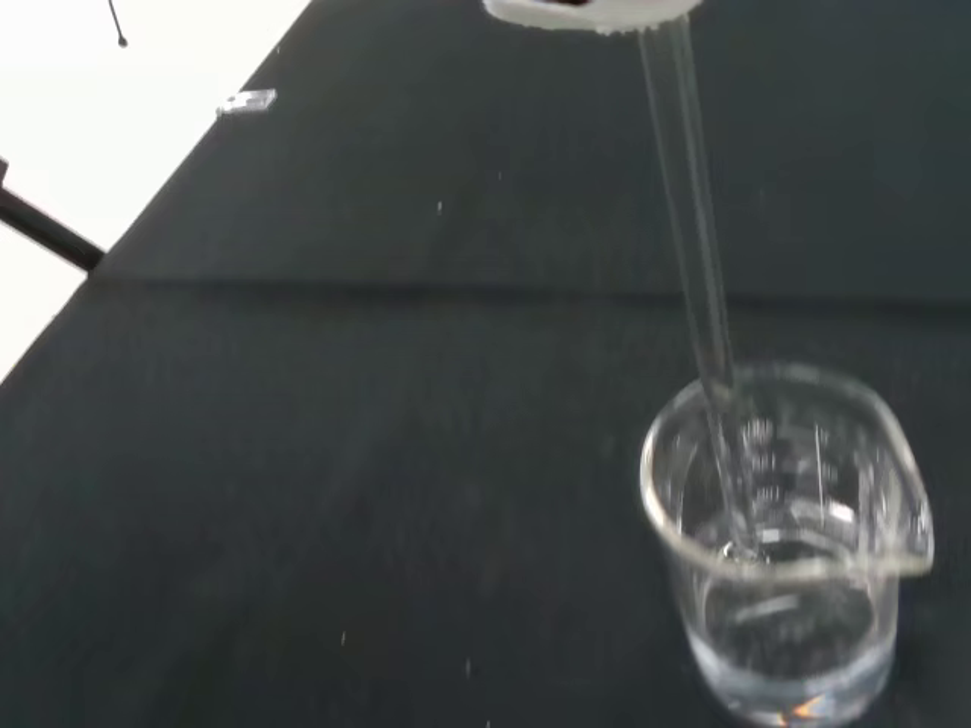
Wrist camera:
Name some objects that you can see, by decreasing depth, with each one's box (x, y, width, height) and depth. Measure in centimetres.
1. clear plastic piece: [217, 89, 61, 26]; 68.4 cm
2. clear glass beaker: [640, 364, 293, 362]; 26.1 cm

